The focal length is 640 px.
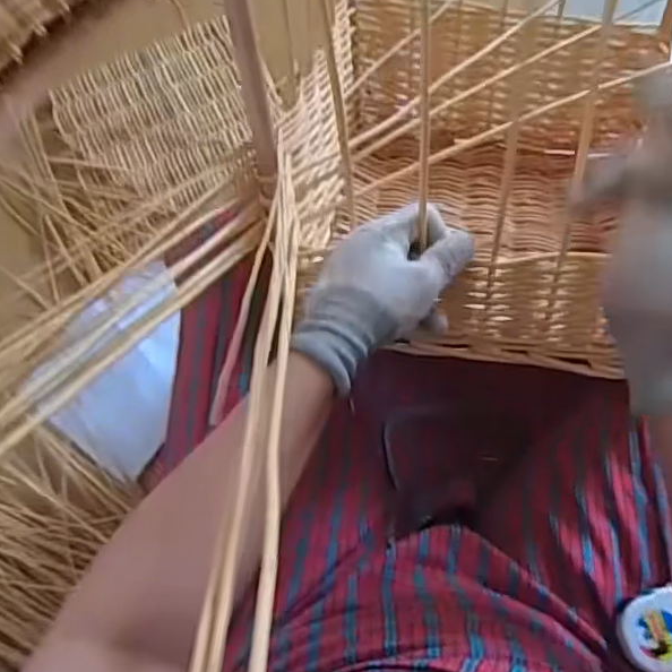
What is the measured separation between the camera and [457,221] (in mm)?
653

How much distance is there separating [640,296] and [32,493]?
84.6 cm

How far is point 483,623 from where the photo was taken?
39.8 centimetres

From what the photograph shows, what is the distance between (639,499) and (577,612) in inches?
3.89

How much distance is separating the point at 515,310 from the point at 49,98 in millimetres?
835

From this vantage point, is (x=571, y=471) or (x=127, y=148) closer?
(x=571, y=471)

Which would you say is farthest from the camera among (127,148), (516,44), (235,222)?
(127,148)

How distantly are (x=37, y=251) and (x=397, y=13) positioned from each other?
2.114 feet

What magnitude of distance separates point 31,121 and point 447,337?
79.5 centimetres

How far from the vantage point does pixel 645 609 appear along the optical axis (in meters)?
0.425

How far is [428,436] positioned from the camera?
638mm

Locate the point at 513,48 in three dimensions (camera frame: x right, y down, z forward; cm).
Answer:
(18.5, -29.0, 65.8)

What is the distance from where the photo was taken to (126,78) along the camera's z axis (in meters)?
1.010

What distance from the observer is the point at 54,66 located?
1.022 metres

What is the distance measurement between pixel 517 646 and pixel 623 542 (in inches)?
5.50

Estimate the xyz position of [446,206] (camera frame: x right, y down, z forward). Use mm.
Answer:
(117, -129, 655)

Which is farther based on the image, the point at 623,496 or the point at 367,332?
the point at 623,496

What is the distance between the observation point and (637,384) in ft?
1.172

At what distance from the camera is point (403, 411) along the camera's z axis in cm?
63.5

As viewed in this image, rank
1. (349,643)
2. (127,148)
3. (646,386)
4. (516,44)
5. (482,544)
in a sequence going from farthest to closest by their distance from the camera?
(127,148) > (516,44) > (482,544) > (349,643) > (646,386)

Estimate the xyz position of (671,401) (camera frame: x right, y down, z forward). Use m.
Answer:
(0.193, 0.038, 0.346)

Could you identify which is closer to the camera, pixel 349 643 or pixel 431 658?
pixel 431 658

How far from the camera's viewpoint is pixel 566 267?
17.94 inches
